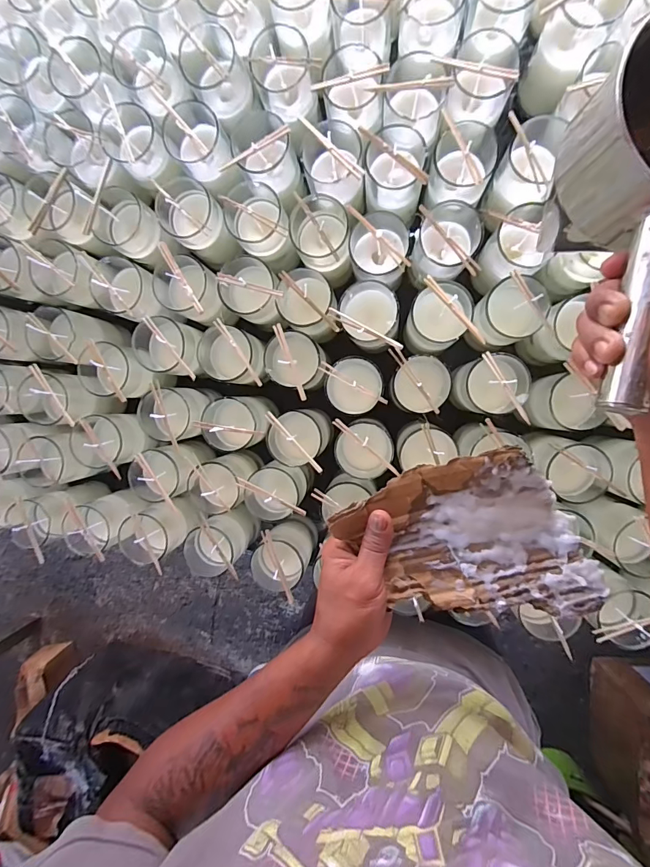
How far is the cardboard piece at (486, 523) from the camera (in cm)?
32.1
